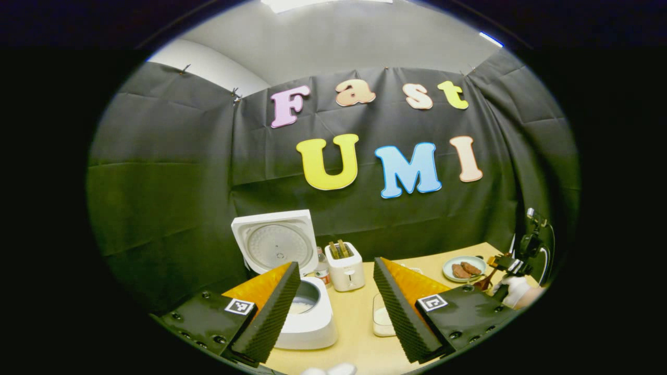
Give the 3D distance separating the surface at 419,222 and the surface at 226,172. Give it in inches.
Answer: Close to 50.9 inches.
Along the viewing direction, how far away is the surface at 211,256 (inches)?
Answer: Roughly 28.1 inches.
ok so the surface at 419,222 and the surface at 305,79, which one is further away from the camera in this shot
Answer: The surface at 305,79 is deeper.
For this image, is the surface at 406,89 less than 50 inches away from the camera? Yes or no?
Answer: Yes.
